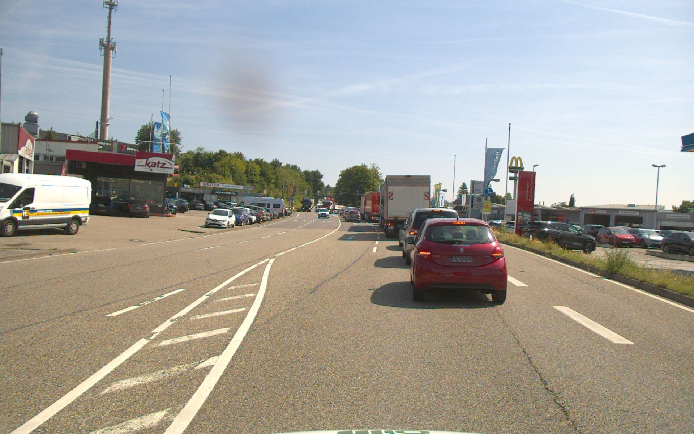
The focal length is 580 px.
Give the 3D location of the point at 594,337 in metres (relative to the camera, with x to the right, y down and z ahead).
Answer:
(3.11, 1.52, 7.50)

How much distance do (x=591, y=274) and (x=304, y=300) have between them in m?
9.25

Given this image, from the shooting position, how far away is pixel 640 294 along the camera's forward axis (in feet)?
39.1

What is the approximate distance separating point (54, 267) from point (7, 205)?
9.12 metres

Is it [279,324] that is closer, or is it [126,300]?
[279,324]

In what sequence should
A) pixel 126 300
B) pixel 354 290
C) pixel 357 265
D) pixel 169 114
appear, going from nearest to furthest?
pixel 126 300, pixel 354 290, pixel 357 265, pixel 169 114

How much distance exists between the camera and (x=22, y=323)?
26.6 ft

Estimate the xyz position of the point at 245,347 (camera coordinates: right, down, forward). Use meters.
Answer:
(-1.26, 1.50, 6.86)

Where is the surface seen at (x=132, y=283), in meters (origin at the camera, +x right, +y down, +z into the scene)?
(-4.72, 1.44, 12.50)

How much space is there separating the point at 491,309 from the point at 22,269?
486 inches

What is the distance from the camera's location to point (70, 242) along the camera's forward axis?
951 inches

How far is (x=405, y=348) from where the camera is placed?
6851 mm

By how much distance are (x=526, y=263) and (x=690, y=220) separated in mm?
68435

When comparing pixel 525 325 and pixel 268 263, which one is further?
pixel 268 263

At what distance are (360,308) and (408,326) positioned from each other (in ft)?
5.21

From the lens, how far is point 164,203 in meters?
53.0

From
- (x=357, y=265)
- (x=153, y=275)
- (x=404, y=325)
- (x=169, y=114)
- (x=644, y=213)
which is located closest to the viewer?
(x=404, y=325)

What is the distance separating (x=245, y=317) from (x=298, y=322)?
2.70 ft

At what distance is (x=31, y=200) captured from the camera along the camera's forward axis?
24.8 metres

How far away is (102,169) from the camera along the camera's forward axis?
50927mm

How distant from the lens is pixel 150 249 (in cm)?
2340

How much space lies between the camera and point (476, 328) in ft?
26.4

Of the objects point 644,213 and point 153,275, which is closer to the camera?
point 153,275
